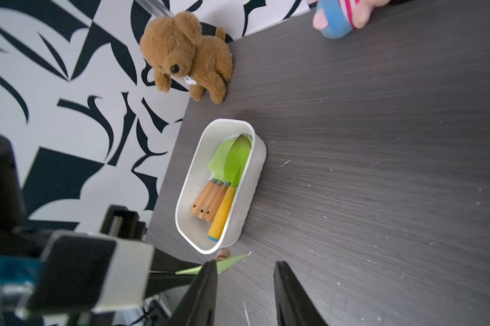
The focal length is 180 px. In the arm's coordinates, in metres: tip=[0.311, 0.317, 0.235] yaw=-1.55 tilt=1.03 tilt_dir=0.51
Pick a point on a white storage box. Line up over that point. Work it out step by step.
White storage box: pixel (251, 181)
Going straight down, the gripper lands at: (348, 257)
Offset right in the picture: about -0.132 m
Offset up in the picture: about 0.117 m
Picture right, in the arm's axes = (cos(yaw), sin(yaw)) = (cos(-1.55), sin(-1.55)) = (0.021, -1.000)
Picture up, in the arm's axes = (-sin(yaw), cos(yaw)) = (1.000, 0.021)
Move = offset right * picture right + offset up * picture up = -0.132 * (0.021, -1.000) + 0.117 * (1.000, 0.021) = (0.114, 0.134) m
Goal = tip + move = (0.311, 0.317) + (0.114, 0.134) = (0.425, 0.451) m
Length of the move = sqrt(0.114^2 + 0.134^2) = 0.176 m
Lined up already (within 0.02 m)? 0.176 >= 0.02, so no
